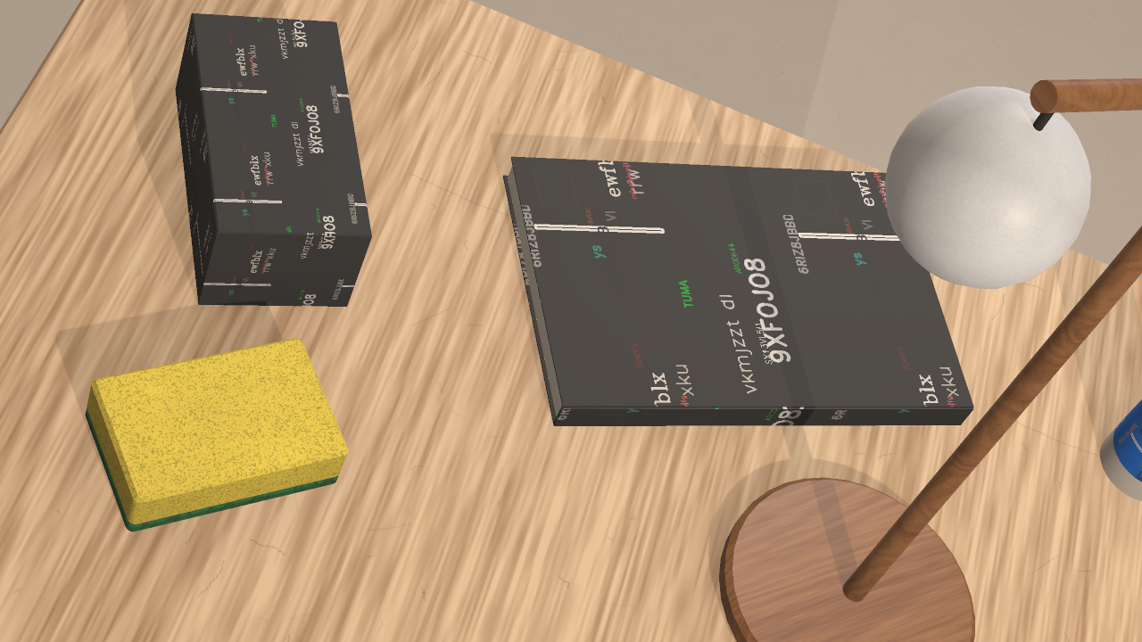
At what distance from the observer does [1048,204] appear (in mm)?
660

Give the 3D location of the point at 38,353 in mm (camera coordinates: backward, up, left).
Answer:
(-990, -15, 252)

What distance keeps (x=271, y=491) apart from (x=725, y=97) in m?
1.637

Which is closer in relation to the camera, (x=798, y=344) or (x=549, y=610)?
(x=549, y=610)

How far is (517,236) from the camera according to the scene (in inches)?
43.88

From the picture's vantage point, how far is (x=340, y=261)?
1.023 metres

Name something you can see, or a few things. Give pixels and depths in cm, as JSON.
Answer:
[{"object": "ball", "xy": [987, 188], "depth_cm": 65.7}, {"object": "box", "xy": [270, 162], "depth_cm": 101.7}]

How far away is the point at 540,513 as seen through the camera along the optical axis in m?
1.020

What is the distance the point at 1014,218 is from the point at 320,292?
1.530 feet

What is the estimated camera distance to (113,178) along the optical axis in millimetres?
1061

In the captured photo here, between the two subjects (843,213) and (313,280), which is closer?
(313,280)

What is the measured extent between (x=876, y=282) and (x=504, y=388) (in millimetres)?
228

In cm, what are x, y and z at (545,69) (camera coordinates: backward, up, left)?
(-119.3, 14.3, 1.5)

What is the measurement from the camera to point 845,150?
254.7cm

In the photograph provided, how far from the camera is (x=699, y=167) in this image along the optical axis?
116.0 cm

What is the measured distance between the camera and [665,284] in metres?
1.103

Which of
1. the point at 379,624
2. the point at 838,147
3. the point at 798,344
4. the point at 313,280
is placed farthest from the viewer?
the point at 838,147

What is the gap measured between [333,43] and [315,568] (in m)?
0.279
